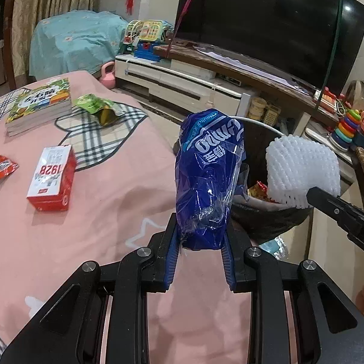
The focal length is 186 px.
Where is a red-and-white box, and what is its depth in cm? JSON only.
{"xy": [52, 182], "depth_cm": 16.0}
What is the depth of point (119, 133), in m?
0.275
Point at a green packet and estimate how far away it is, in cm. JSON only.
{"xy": [97, 107], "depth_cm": 26.9}
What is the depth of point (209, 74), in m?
1.054
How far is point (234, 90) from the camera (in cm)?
100.9
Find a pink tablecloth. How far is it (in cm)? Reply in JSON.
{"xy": [101, 214], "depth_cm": 18.1}
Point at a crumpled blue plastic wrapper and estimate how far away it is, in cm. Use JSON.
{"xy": [208, 177], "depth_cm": 10.7}
